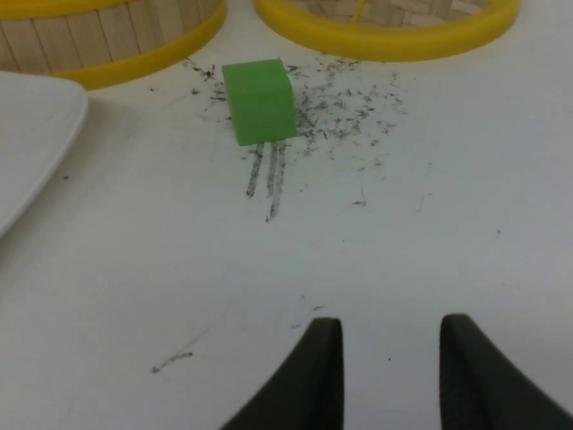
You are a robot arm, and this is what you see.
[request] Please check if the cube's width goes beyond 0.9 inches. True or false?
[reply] True
